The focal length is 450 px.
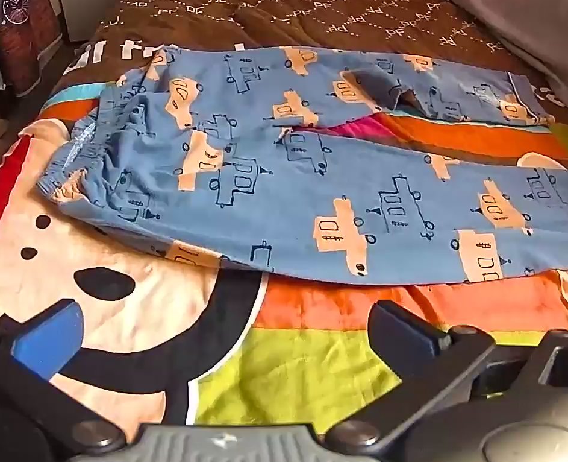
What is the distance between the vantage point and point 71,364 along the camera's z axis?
0.261m

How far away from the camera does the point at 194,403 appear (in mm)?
261

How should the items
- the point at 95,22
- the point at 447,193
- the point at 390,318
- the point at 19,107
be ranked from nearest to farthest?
1. the point at 390,318
2. the point at 447,193
3. the point at 19,107
4. the point at 95,22

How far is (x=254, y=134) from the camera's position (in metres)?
0.457

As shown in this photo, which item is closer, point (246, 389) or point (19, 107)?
point (246, 389)

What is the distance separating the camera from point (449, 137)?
1.649 feet

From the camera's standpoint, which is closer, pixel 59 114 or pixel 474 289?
pixel 474 289

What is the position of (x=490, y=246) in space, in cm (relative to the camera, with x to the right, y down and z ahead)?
(19.1, 1.7, 37.9)

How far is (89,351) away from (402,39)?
66.1cm

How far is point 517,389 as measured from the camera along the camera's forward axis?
0.239 feet

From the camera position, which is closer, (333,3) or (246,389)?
(246,389)

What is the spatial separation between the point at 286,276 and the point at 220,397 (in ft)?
0.360

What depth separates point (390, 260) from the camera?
359mm

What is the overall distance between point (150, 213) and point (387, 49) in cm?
48.2

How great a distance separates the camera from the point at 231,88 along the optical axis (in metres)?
0.522

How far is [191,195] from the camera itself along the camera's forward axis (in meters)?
0.381

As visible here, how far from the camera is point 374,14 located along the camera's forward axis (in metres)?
0.748

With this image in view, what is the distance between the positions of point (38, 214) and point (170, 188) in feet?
0.390

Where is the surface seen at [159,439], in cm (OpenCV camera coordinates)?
(-1.7, 3.1, 5.9)

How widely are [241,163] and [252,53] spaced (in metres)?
0.235

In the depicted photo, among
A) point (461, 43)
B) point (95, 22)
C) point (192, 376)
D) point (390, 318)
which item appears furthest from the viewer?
point (95, 22)

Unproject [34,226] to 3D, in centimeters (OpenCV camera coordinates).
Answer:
(-20.7, -0.1, 33.0)

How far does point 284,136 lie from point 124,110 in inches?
6.63
